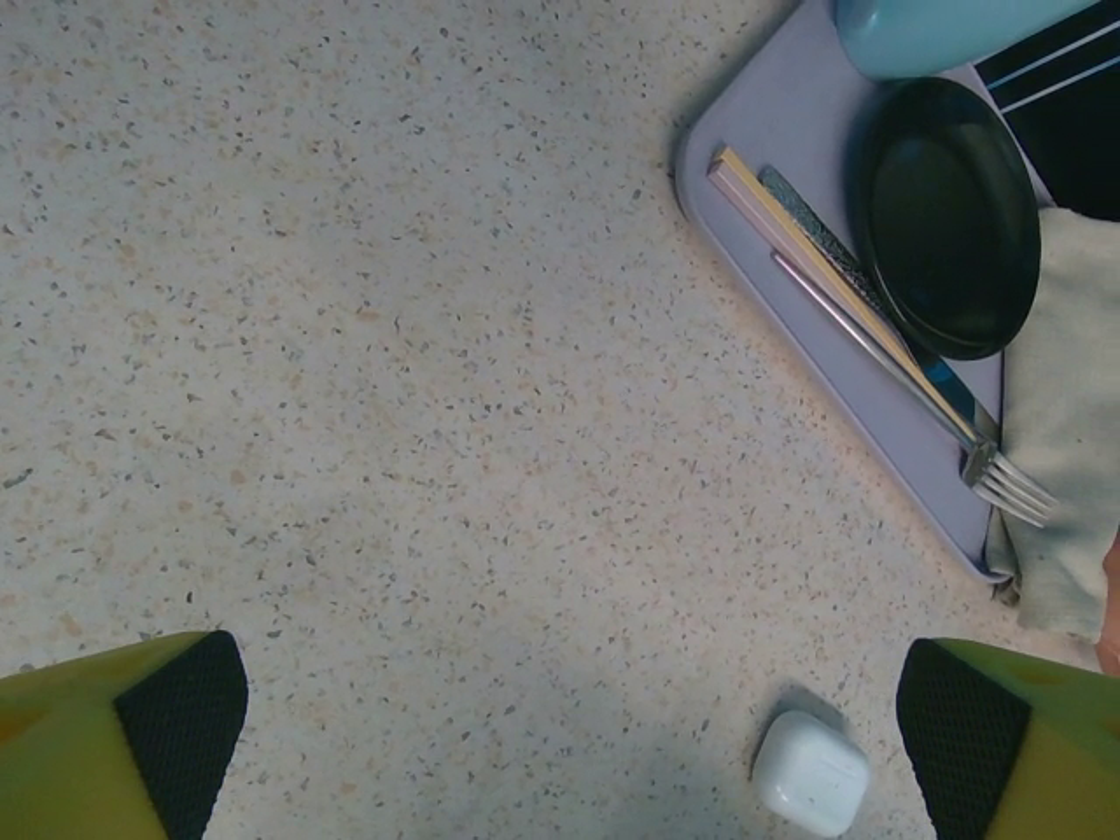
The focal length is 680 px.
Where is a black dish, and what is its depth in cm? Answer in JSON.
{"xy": [945, 212], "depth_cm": 36.9}
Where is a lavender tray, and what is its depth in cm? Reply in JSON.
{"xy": [804, 116], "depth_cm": 33.4}
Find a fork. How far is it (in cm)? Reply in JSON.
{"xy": [1003, 476], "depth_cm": 38.2}
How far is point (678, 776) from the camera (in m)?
0.290
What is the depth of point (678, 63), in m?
0.307
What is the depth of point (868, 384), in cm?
34.9
